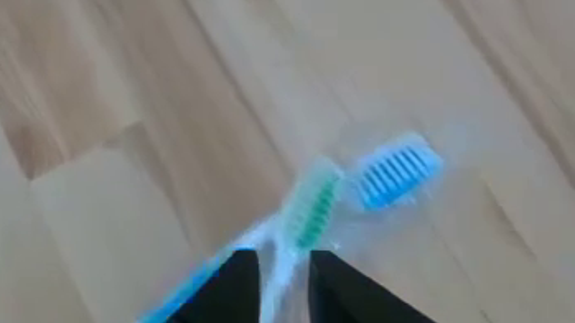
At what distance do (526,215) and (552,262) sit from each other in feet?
0.05

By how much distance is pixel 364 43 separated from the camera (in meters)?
0.19

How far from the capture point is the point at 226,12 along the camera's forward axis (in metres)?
0.19

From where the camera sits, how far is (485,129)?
0.602ft

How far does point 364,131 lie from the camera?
0.18m

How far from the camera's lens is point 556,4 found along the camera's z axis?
0.20 meters

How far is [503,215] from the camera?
6.95 inches

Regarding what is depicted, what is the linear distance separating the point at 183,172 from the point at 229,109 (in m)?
0.03

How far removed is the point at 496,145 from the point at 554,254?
0.04 metres

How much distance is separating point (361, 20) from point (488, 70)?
0.150 feet

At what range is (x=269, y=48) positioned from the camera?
188 mm

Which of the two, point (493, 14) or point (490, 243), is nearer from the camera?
point (490, 243)

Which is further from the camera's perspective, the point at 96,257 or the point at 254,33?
the point at 254,33

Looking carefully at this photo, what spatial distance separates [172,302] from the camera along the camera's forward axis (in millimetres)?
164

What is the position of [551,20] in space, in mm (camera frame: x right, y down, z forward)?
(90, -48, 195)

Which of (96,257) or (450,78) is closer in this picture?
(96,257)

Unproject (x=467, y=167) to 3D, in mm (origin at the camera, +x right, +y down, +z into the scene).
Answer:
(57, 2, 180)

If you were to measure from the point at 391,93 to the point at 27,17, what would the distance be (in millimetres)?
132

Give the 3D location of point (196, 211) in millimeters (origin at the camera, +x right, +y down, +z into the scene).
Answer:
(-30, 16, 172)

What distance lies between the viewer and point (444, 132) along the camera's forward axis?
0.18 m
